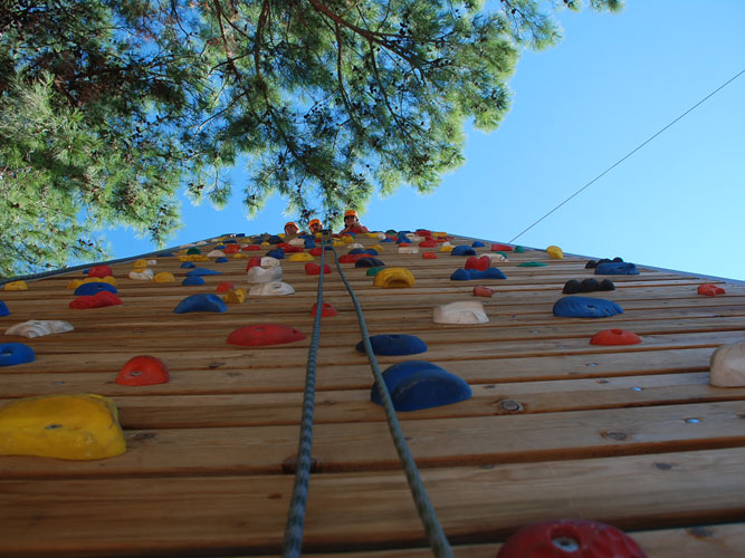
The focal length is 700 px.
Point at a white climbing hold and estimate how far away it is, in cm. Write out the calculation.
Pixel: (39, 328)
Opposite edges: (6, 330), (72, 325)
Apparent size = sqrt((72 - 6)**2 + (330 - 325)**2) = 66 px
True size ~ 17.5 cm
Depth = focal length * true size / apparent size = 700 * 17.5 / 66 = 185.6 cm
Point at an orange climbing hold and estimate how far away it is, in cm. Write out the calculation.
Pixel: (143, 372)
Opposite edges: (116, 376), (168, 369)
Apparent size = sqrt((168 - 116)**2 + (376 - 369)**2) = 52 px
True size ~ 10.5 cm
Depth = focal length * true size / apparent size = 700 * 10.5 / 52 = 141.3 cm
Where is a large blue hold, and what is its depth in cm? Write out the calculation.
Pixel: (421, 386)
Opposite edges: (373, 385), (470, 388)
Apparent size = sqrt((470 - 373)**2 + (388 - 385)**2) = 97 px
True size ~ 17.6 cm
Depth = focal length * true size / apparent size = 700 * 17.6 / 97 = 127.0 cm
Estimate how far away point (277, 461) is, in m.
1.089
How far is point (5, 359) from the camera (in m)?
1.556
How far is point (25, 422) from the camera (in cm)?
111.5
